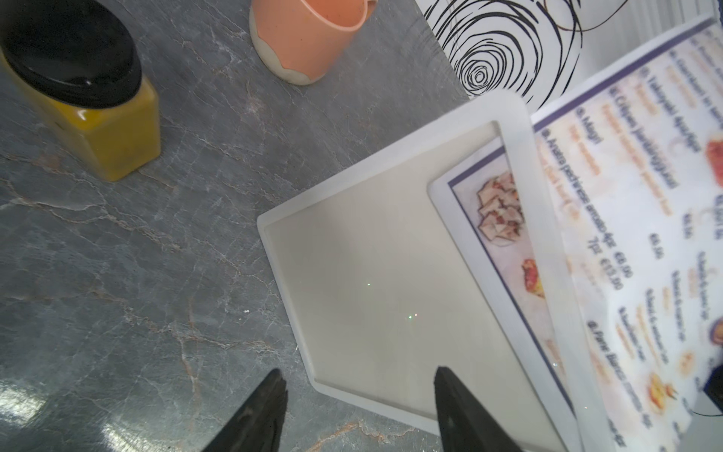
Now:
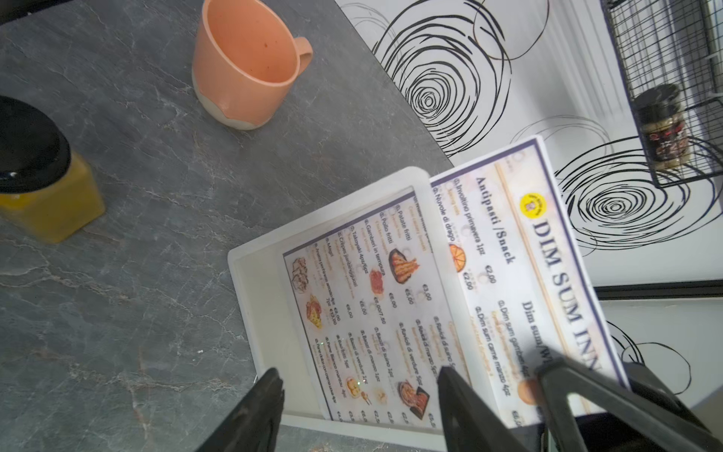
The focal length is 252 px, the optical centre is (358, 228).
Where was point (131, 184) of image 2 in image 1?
[186, 129]
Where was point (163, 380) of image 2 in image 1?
[211, 336]
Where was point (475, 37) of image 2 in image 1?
[544, 4]
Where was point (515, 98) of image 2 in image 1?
[580, 77]
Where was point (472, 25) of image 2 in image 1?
out of view
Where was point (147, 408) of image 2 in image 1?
[195, 361]
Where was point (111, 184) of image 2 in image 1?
[166, 127]
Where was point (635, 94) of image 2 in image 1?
out of view
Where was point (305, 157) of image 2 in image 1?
[354, 122]
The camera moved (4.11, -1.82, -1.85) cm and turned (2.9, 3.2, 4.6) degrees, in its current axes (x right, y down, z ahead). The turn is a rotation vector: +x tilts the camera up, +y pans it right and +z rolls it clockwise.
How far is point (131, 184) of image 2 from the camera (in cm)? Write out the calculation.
Match in image 1: (186, 129)
Lens distortion: small
With the camera's turn undone = (186, 129) rotated by (-2.9, -3.2, -4.6) degrees = (161, 155)
Parallax in x = 161 - 131 = 30 px
Pixels from centre = 161 - 358 = -197 px
Depth = (focal length * move right - pixels from centre * move ahead) / parallax = (252 * 4.11 - (-197) * (-1.85)) / 30 = (1035.72 - 364.45) / 30 = 671.27 / 30 = 22.4 cm
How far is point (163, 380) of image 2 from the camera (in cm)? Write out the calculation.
Match in image 1: (211, 336)
Lens distortion: small, but non-square pixels can throw off triangulation
Depth by eye ≈ 21.4 cm
